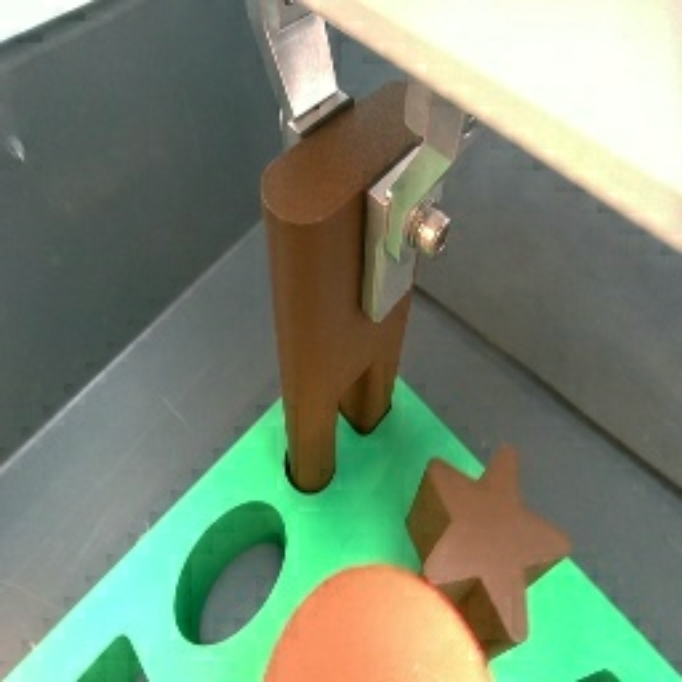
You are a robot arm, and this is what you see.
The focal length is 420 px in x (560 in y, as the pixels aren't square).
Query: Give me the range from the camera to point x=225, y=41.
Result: Around 29.7 centimetres
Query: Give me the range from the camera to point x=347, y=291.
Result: Around 13.5 centimetres
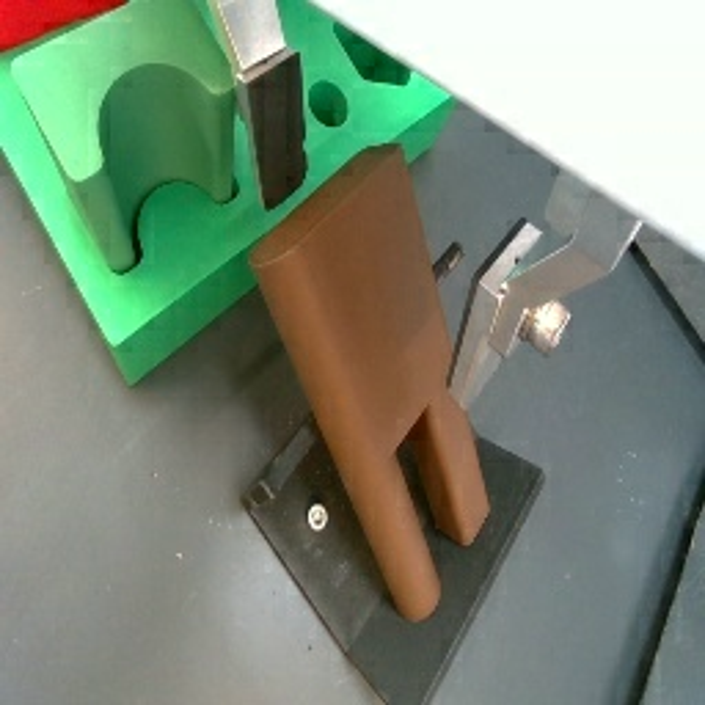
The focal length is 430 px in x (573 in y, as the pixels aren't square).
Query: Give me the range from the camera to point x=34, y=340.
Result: Around 20.0 centimetres
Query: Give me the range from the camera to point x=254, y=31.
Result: Around 13.5 centimetres
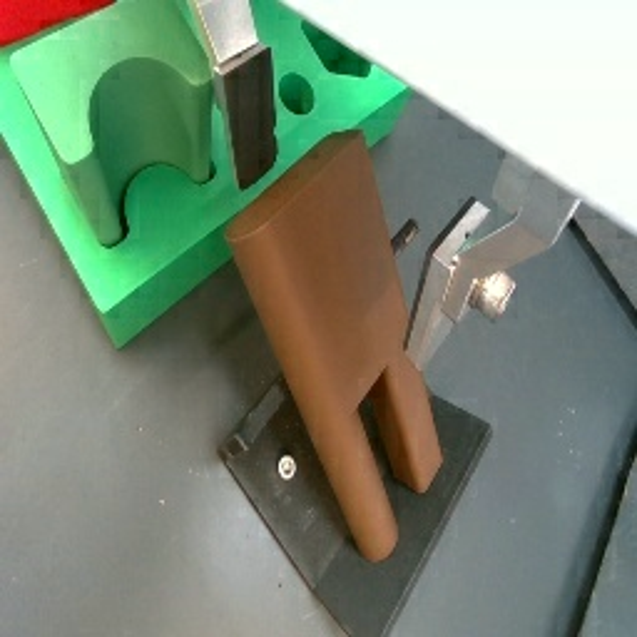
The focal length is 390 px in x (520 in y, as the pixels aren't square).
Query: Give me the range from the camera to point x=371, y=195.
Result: Around 15.7 centimetres
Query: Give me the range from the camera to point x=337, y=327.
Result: Around 15.4 centimetres
